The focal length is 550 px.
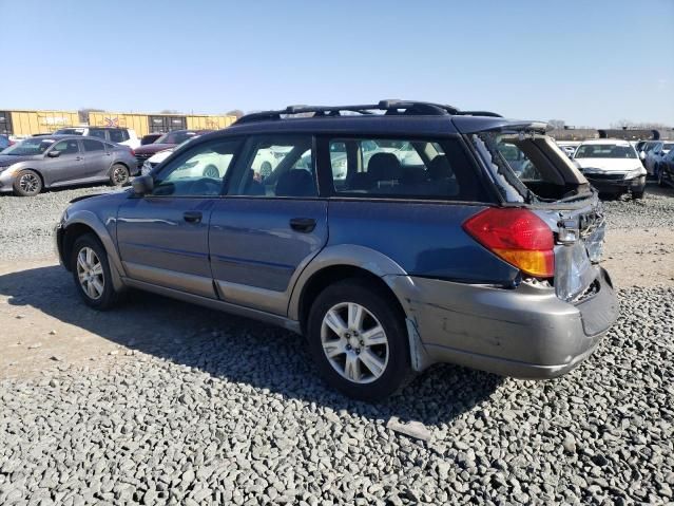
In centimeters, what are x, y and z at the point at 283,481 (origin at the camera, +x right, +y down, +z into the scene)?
(-26, 111, 271)

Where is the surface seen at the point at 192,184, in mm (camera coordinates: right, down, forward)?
(-1184, -562, 4544)

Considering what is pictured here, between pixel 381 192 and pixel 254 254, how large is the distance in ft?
3.36

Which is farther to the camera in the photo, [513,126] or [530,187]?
[530,187]

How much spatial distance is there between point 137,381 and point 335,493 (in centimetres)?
179

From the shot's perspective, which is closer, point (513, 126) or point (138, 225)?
point (513, 126)

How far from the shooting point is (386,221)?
3.23 metres

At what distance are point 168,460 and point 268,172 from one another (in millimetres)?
2062

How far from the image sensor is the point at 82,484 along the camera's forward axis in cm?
269

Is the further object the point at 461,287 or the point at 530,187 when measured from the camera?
the point at 530,187

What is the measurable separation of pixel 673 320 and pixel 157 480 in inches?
169

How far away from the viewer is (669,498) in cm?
255

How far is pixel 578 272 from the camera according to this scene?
319cm

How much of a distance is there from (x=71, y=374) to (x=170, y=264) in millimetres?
1093

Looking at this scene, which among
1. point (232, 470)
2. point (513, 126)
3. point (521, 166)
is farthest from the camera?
point (521, 166)

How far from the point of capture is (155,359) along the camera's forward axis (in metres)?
4.16

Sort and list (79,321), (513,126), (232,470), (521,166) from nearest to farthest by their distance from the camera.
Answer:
(232,470)
(513,126)
(521,166)
(79,321)

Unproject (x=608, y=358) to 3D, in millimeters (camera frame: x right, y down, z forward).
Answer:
(1931, 751, 3950)

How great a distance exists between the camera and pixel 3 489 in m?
2.66

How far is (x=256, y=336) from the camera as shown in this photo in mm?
4595

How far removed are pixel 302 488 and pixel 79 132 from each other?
79.2 ft

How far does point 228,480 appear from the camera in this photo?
2.71 metres

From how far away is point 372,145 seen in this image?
3517 mm
